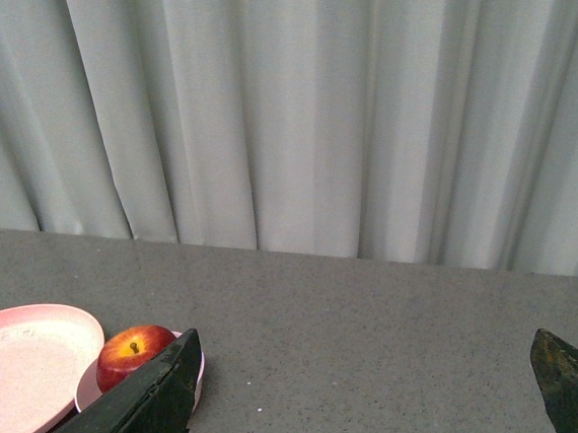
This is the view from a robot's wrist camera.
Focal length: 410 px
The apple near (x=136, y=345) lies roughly 349 millimeters from the fingertips.
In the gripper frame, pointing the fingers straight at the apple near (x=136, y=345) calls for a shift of 190 millimeters left and 204 millimeters down.
